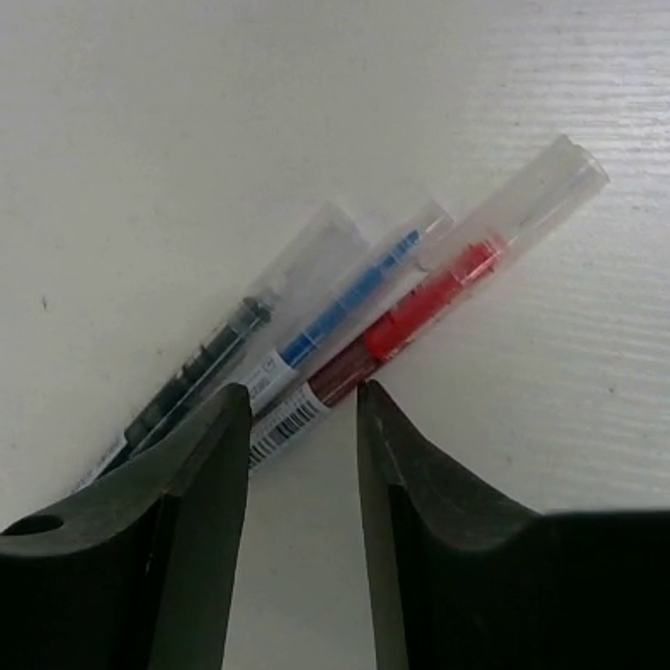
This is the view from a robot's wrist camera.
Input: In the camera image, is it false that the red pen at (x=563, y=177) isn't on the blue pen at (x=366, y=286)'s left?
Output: no
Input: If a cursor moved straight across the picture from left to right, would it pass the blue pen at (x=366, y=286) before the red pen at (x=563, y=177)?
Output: yes
